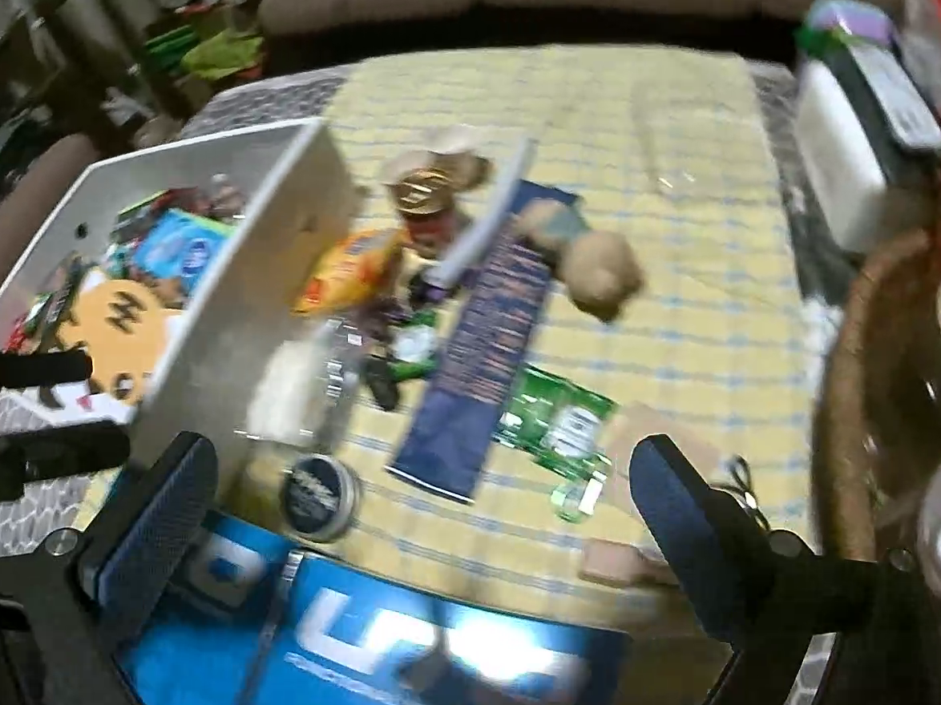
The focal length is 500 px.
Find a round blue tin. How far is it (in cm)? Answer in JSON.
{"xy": [319, 493], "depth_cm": 29.3}
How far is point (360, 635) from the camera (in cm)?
19.7
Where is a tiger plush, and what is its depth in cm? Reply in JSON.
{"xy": [121, 332], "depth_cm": 31.1}
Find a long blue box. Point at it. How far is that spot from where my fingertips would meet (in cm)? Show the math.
Where the fingertips would meet: at (425, 432), depth ≈ 12.9 cm
Long blue box: at (482, 340), depth ≈ 33.8 cm
Ahead = object depth − fingertip depth = 33.8 − 12.9 = 20.9 cm
Right of the fingertips ≈ 4.1 cm
Down from the fingertips ≈ -0.6 cm
Total distance = √(ahead² + right² + down²) = √(20.9² + 4.1² + (-0.6)²) = 21.3 cm
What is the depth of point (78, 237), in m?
0.54
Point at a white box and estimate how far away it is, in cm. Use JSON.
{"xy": [834, 156], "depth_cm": 27.3}
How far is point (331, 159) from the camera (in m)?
0.42
